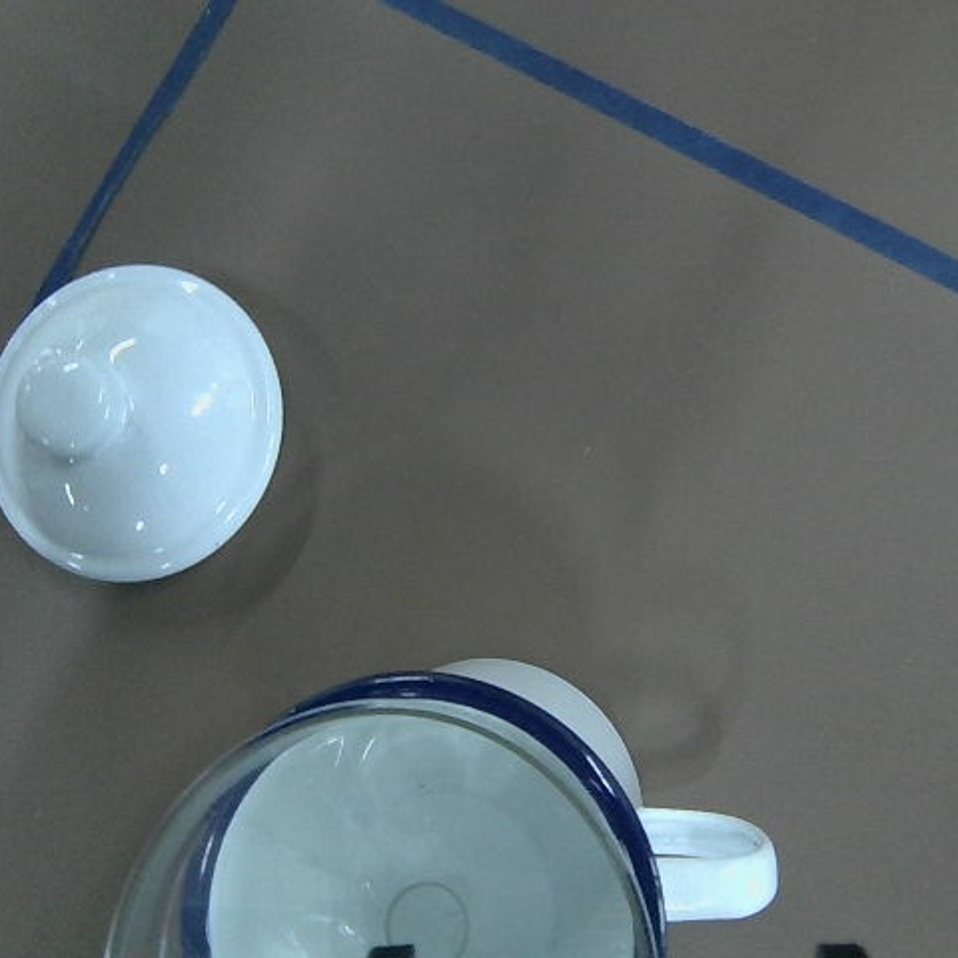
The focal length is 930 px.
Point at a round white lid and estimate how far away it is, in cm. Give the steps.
Location: (134, 400)
Opposite edges: (132, 266), (132, 579)
Apparent span = 579 - 266 = 313 px
True span: about 10.8 cm
Distance = focal length * true span / apparent span = 930 * 10.8 / 313 = 32.1 cm
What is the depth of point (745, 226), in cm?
31.0
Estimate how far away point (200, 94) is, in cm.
33.9
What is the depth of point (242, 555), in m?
0.32
